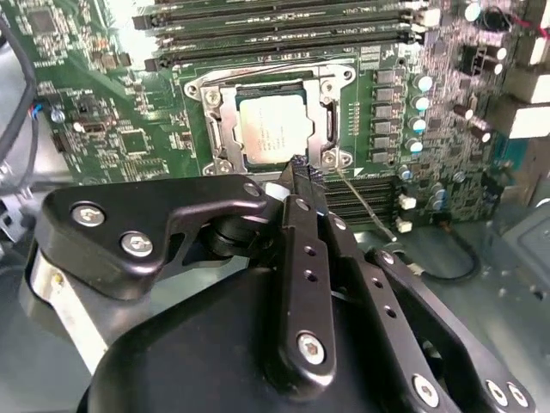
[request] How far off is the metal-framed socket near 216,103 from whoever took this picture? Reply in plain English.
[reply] About 205 mm from the camera.
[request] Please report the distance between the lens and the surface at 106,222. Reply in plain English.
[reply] That's 72 mm.
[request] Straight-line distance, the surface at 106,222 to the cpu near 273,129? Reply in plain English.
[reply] About 153 mm apart.
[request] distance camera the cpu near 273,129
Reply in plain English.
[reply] It's about 212 mm away.
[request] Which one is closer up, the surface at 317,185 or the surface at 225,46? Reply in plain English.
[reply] The surface at 317,185 is in front.
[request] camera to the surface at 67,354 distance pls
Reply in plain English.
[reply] Around 196 mm.
